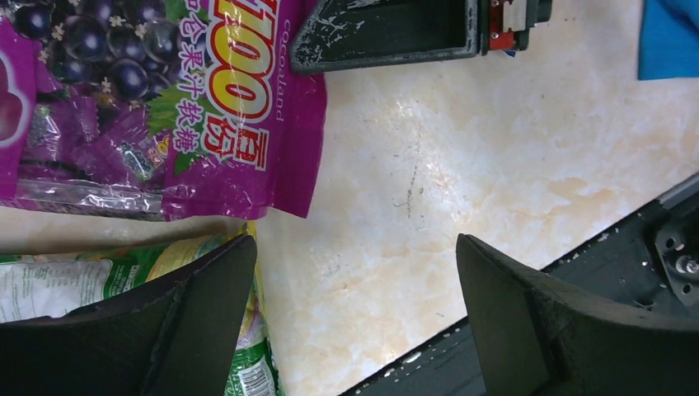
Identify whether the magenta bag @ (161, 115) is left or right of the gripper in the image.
Left.
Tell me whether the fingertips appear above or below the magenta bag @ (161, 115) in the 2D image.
Below.
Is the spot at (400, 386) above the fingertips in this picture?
No.
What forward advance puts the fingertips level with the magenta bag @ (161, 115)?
Approx. 32 mm.
